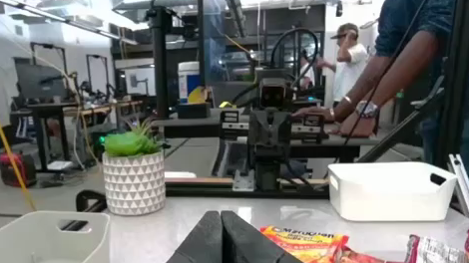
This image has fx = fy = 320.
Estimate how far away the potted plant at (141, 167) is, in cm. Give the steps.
True size ≈ 12.4 cm
Opposite edges: (103, 169), (162, 166)
Apparent size = √((162 - 103)² + (169 - 166)²) = 59 px
Distance = focal length × true size / apparent size = 320 × 12.4 / 59 = 67.3 cm
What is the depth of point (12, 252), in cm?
45.0
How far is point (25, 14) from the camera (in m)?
5.256
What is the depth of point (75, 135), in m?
4.512
